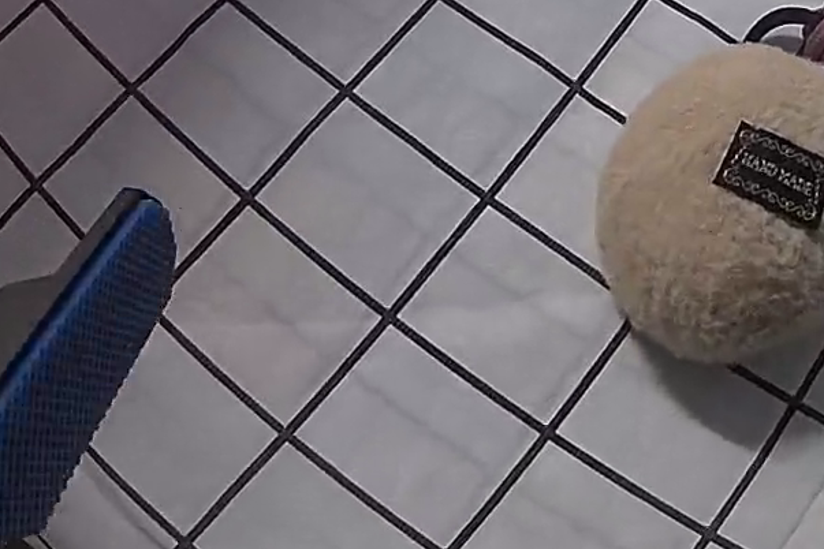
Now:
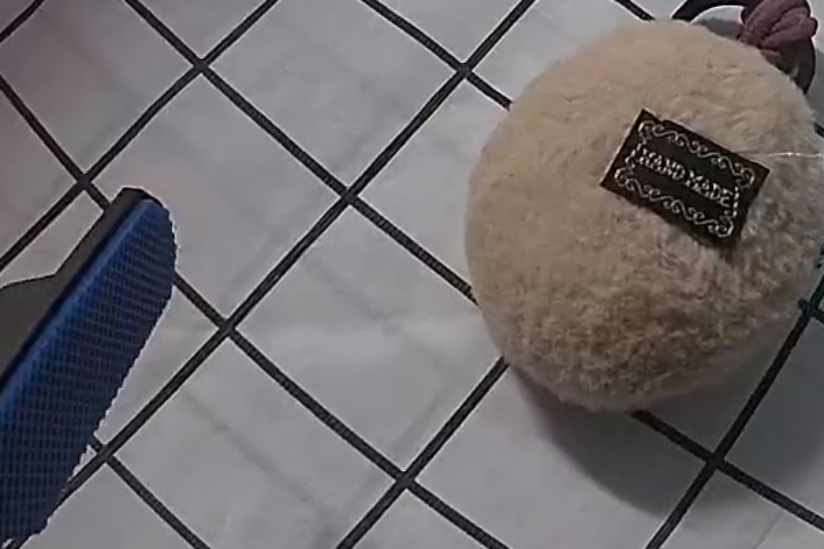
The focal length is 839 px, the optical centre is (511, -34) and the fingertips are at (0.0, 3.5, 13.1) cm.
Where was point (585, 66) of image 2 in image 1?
[689, 84]
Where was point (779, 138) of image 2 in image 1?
out of view
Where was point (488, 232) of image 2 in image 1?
[622, 223]
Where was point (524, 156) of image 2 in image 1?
[649, 161]
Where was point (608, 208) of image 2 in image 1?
[719, 200]
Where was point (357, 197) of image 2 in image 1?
[494, 198]
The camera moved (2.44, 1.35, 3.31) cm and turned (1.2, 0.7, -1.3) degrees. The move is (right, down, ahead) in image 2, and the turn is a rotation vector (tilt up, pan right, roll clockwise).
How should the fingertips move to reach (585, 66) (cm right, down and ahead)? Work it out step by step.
Match in image 1: (689, 84)
Lens distortion: small
Corrected for the turn = (689, 84) rotated by (-1.2, -0.7, 1.3) degrees = (676, 106)
Parallax in x = 676 - 585 = 91 px
Pixels from centre = 676 - 511 = 165 px
Depth = (focal length * move right - pixels from centre * move ahead) / parallax = (839 * 2.44 - 165 * 3.31) / 91 = (2047.16 - 546.15) / 91 = 1501.01 / 91 = 16.5 cm
Right of the camera = (x - centre x) * depth / focal length = (585 - 511) * 16.5 / 839 = 1.5 cm
Down from the camera = (y - centre y) * depth / focal length = (66 - (-34)) * 16.5 / 839 = 2.0 cm
Offset = (right, down, depth) - fingertips = (1.5, 2.0, 16.5) - (0.0, 3.5, 13.1) = (1.5, -1.5, 3.4) cm
If I closed now, would that point be between the fingertips? no
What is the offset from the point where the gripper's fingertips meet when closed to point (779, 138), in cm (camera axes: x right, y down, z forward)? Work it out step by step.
Match in image 1: out of view, so can't triangulate
Estimated depth ≈ 14.1 cm
Right of the camera ≈ 4.7 cm
Down from the camera ≈ 3.0 cm
Offset = (right, down, depth) - fingertips = (4.7, 3.0, 14.1) - (0.0, 3.5, 13.1) = (4.7, -0.5, 1.0) cm
If I closed now, would that point be between the fingertips? maybe
